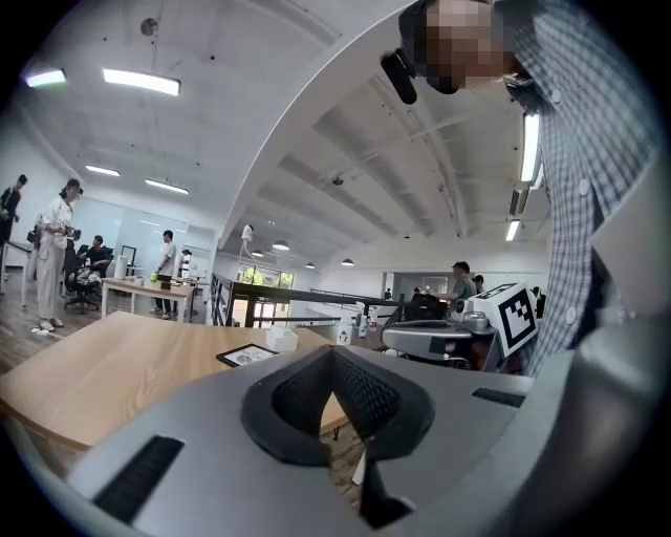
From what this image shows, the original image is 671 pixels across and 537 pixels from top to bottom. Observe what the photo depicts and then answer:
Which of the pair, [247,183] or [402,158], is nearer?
[247,183]

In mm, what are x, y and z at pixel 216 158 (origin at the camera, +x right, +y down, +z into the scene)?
(-2778, -2593, 2795)

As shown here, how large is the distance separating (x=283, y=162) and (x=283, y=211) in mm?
2047

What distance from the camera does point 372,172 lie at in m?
2.988

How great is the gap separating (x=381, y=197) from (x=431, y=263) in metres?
2.932

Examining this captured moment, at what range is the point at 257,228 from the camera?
5.993 metres

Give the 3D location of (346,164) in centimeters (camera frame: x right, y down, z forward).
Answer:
(26.9, -218.6, 297.2)

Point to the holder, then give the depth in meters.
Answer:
[280,339], 0.654 meters

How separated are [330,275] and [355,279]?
43.28 inches

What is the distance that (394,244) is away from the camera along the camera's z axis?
5837mm

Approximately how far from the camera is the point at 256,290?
105.6 centimetres

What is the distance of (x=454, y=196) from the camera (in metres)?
2.867

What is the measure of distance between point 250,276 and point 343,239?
3947 mm

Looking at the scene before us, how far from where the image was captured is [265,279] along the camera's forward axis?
5565 mm

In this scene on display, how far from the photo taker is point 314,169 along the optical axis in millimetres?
3284

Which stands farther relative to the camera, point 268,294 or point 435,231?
point 435,231

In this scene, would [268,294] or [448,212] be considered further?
[448,212]

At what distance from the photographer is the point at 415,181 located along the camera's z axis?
3.055m
